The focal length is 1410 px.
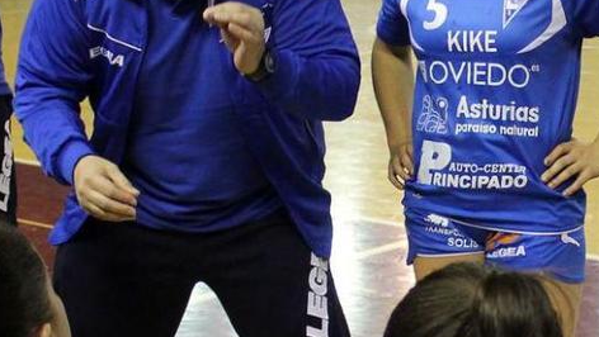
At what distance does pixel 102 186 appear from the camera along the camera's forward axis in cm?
301

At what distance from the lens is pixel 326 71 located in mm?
3160

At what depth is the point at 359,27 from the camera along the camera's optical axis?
45.7ft

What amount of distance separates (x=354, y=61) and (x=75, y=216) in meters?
0.77

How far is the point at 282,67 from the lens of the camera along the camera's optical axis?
3.04 metres

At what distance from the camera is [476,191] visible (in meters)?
3.56

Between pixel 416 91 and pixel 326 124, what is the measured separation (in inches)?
232

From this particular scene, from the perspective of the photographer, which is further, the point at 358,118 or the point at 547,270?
the point at 358,118

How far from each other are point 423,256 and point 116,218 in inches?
36.7

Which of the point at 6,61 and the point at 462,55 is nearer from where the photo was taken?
the point at 462,55

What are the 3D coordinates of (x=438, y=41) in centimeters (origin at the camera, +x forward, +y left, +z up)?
(356, -35, 32)

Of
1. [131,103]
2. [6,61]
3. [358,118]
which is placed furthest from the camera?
[6,61]

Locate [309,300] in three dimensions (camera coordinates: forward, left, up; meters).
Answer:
(3.32, -0.02, -0.31)

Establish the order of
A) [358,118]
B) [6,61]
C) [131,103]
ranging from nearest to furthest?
[131,103], [358,118], [6,61]

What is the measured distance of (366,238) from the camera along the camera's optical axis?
667cm

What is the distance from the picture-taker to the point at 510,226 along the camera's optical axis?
3565mm

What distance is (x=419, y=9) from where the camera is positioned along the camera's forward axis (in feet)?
11.8

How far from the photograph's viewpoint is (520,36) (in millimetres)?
3485

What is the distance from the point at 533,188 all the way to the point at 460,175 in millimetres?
186

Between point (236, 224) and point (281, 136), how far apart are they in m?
0.24

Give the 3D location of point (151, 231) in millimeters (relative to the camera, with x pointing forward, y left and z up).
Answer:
(3374, 352, -149)

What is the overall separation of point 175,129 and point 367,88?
7.95 m
